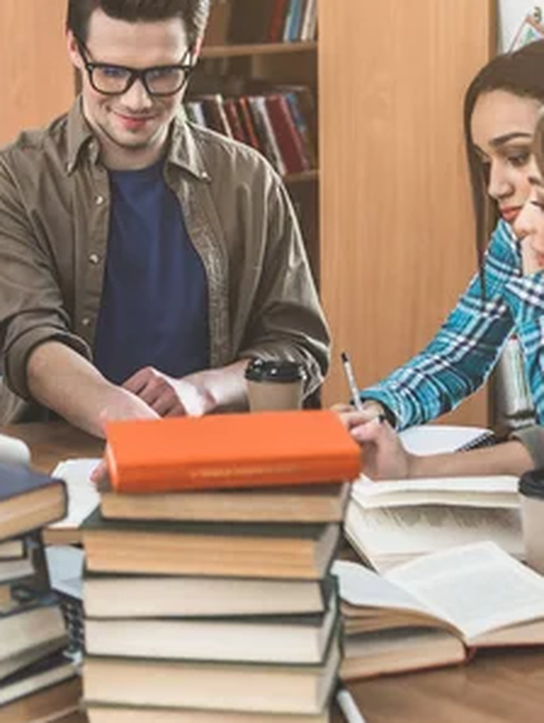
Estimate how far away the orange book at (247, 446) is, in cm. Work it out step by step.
Endpoints: (104, 457), (359, 446)
Actual size ≈ 19.6 cm
Size in pixels = sqrt((359 - 104)^2 + (457 - 446)^2) = 255 px
Focal length ≈ 1730 px
Distance = focal length * actual size / size in pixels = 1730 * 19.6 / 255 = 133.0 cm
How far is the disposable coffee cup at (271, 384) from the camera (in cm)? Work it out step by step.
Endpoints: (246, 384), (304, 384)
Actual size ≈ 7.0 cm
Size in pixels = 304 - 246 = 58 px
Distance = focal length * actual size / size in pixels = 1730 * 7.0 / 58 = 208.8 cm
